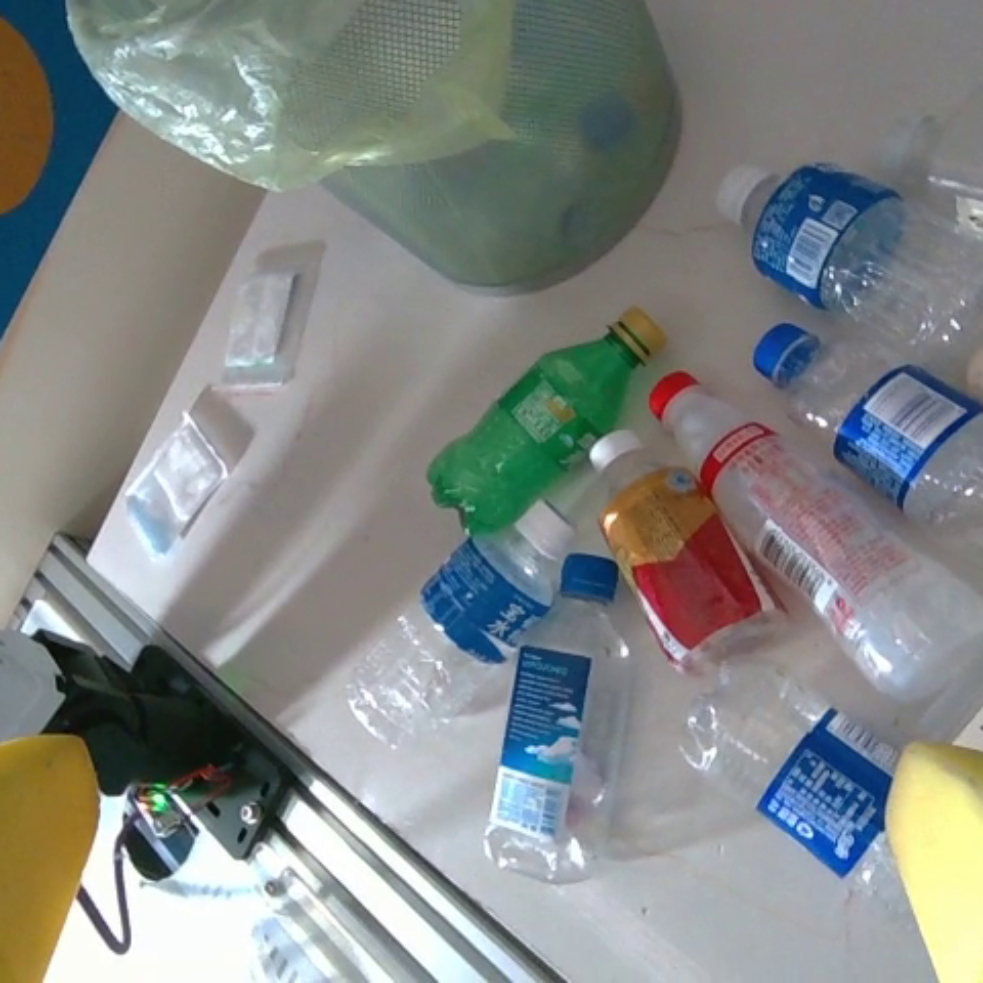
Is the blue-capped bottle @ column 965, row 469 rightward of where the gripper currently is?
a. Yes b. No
a.
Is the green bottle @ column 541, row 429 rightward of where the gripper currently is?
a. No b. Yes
b.
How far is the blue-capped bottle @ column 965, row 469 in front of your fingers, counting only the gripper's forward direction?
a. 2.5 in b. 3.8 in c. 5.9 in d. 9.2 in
d.
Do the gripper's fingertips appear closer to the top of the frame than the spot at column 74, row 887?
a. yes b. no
a.
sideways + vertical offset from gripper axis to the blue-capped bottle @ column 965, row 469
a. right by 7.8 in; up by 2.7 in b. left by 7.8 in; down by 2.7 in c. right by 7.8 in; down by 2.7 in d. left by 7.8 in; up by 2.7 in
c.
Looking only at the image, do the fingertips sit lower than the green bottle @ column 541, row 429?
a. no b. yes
b.
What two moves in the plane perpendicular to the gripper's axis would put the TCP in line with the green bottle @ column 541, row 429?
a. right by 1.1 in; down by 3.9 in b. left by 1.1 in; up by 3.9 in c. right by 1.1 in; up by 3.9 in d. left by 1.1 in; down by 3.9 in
a.
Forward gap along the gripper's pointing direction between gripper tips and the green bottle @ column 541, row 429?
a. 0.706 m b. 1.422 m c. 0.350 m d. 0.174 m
c.
